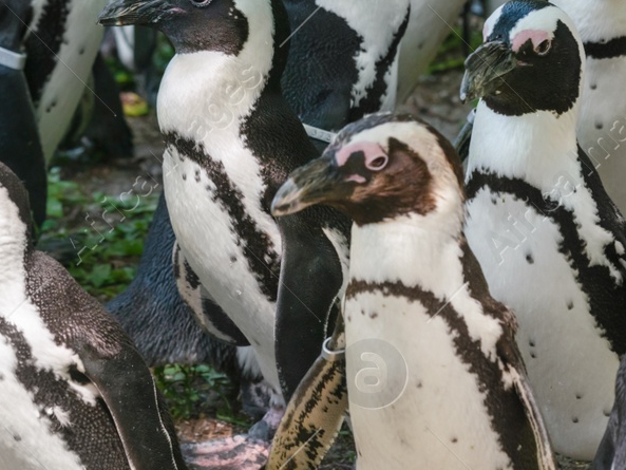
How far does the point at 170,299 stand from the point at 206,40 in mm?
1042

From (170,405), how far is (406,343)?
257cm

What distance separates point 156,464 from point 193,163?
4.20 ft

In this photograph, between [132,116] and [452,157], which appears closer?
[452,157]

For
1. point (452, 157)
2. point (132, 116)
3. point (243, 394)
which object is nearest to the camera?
point (452, 157)

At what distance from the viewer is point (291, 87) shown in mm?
8485

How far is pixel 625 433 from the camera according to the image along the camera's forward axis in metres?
5.85

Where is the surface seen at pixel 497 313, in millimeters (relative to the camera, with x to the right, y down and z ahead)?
(333, 141, 6158)

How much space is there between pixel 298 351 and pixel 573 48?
2.88 feet

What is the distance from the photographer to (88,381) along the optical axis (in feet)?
21.0

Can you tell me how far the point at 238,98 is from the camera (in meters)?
7.52

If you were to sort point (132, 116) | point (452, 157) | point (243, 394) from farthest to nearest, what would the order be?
point (132, 116)
point (243, 394)
point (452, 157)

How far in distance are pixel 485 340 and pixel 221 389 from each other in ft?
8.96

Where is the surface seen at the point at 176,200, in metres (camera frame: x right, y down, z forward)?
(-0.31, -0.08, 7.69)

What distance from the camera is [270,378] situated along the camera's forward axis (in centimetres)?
793

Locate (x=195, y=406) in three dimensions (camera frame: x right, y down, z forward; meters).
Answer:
(-0.30, 0.43, 8.64)

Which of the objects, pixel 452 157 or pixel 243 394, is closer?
pixel 452 157

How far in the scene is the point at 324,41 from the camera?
27.9 ft

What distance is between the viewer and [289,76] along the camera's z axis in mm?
8507

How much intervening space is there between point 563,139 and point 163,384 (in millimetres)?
1956

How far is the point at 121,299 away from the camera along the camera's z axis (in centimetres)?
858

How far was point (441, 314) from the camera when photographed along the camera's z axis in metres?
6.06
